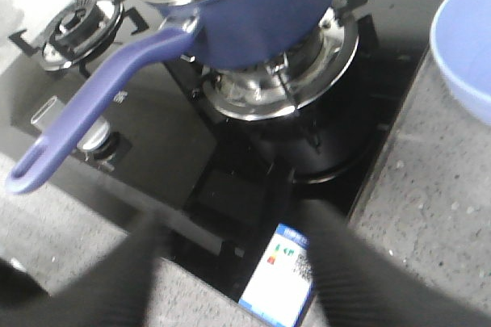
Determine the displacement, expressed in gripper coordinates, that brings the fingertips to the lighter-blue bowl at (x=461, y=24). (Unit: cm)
right by 17.2 centimeters; up by 3.6 centimeters; forward by 20.7 centimeters
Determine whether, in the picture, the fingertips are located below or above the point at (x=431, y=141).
below
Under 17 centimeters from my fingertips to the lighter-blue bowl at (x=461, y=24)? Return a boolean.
false
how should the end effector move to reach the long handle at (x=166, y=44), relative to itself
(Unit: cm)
left by 4.9 centimeters; up by 2.3 centimeters; forward by 20.0 centimeters
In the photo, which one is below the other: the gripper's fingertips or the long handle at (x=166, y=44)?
the gripper's fingertips
